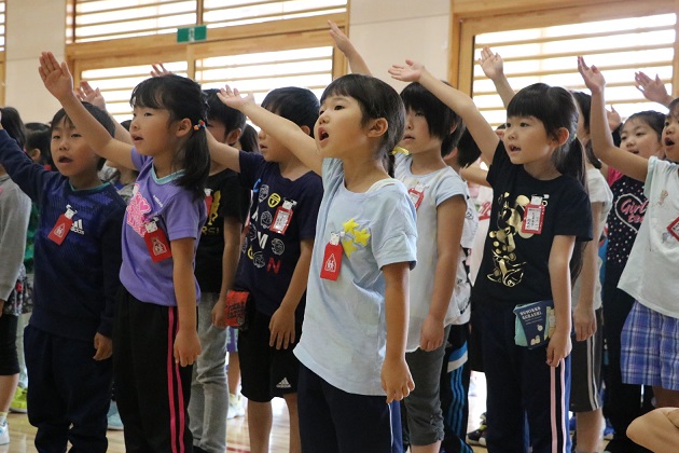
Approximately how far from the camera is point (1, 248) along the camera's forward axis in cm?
320

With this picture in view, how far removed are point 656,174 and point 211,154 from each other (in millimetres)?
1474

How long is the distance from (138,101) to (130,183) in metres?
1.12

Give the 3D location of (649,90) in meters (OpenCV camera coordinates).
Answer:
(1.09, -0.48, 3.10)

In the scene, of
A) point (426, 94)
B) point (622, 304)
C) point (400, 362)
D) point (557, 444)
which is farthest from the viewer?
point (622, 304)

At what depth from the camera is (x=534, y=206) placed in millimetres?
2294

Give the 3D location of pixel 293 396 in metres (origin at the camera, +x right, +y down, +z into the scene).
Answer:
(-0.14, 0.53, 2.73)

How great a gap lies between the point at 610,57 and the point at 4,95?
5112 millimetres

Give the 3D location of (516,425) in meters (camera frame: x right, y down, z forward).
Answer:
(0.47, 0.52, 2.31)

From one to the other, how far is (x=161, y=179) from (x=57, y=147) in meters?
0.43

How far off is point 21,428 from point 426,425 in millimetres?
1807

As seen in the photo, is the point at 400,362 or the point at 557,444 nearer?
the point at 400,362

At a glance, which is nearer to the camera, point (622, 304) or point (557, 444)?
point (557, 444)

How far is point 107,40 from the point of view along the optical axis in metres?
7.03

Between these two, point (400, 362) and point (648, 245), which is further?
point (648, 245)

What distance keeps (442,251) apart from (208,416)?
103 cm

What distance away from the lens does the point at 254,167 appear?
2.80 m

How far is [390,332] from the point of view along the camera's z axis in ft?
6.03

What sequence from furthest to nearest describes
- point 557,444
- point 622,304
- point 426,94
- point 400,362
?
point 622,304, point 426,94, point 557,444, point 400,362

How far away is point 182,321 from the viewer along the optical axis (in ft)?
7.45

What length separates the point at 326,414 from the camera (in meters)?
1.96

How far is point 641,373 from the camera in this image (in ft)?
9.56

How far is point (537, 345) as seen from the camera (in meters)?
2.23
